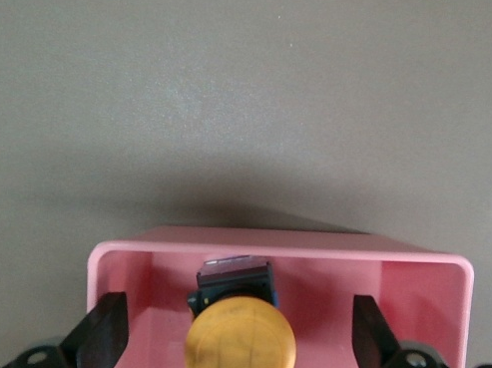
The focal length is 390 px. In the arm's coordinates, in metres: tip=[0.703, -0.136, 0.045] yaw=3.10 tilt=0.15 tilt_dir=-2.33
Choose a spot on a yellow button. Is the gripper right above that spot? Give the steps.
Yellow button: pixel (239, 350)
Going straight down, the gripper lands at: (243, 304)
Offset right in the image: about -0.003 m
Offset up in the image: about -0.003 m
Image right, in the arm's axes = (cos(yaw), sin(yaw)) = (cos(3.10), sin(3.10)) = (-0.999, 0.042)
Image up, in the arm's axes = (-sin(yaw), cos(yaw)) = (-0.042, -0.999)
Move = offset right * image right + offset up * image up = -0.003 * (-0.999, 0.042) + (-0.003) * (-0.042, -0.999) = (0.003, 0.003) m
New position = tip + move = (0.703, -0.136) + (0.003, 0.003) = (0.706, -0.133) m
Distance to move = sqrt(0.003^2 + 0.003^2) = 0.004 m
Lined up (within 0.02 m)? 0.004 < 0.02, so yes
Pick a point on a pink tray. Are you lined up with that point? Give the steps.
Pink tray: pixel (425, 298)
Going straight down, the gripper lands at: (243, 304)
Offset right in the image: about 0.084 m
Offset up in the image: about -0.004 m
Image right, in the arm's axes = (cos(yaw), sin(yaw)) = (cos(3.10), sin(3.10)) = (-0.999, 0.042)
Image up, in the arm's axes = (-sin(yaw), cos(yaw)) = (-0.042, -0.999)
Move = offset right * image right + offset up * image up = 0.084 * (-0.999, 0.042) + (-0.004) * (-0.042, -0.999) = (-0.084, 0.008) m
New position = tip + move = (0.703, -0.136) + (-0.084, 0.008) = (0.619, -0.128) m
Distance to move = sqrt((-0.084)^2 + 0.008^2) = 0.084 m
Lined up (within 0.02 m)? 0.084 >= 0.02, so no
